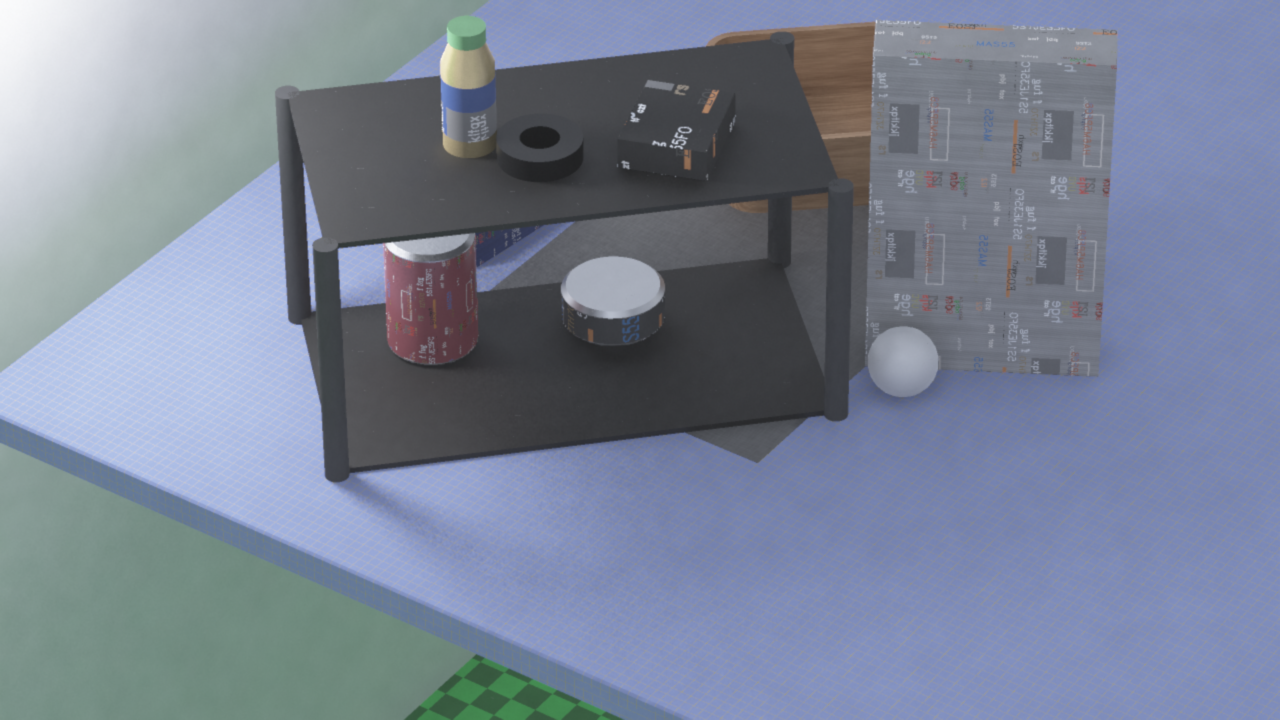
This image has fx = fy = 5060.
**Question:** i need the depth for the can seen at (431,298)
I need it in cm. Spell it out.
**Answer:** Four hundred five centimetres.

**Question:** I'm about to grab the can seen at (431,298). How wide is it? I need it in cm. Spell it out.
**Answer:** Seven centimetres.

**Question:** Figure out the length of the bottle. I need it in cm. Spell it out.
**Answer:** Eleven centimetres.

